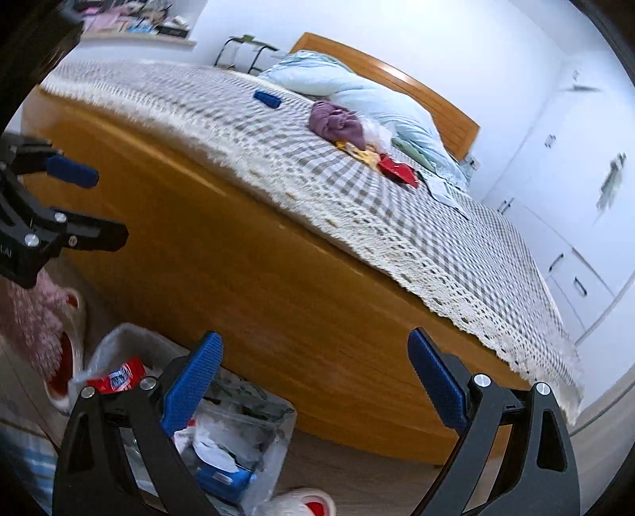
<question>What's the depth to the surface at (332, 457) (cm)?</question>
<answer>40.4 centimetres.</answer>
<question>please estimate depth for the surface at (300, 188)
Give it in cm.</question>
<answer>16.0 centimetres.</answer>
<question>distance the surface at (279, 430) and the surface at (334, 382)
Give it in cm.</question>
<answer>11.2 centimetres.</answer>
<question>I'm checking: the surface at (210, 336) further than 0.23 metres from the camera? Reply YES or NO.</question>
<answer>NO.</answer>
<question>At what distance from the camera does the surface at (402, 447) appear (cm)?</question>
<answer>32.3 centimetres.</answer>
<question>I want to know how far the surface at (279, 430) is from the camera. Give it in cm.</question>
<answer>25.6 centimetres.</answer>
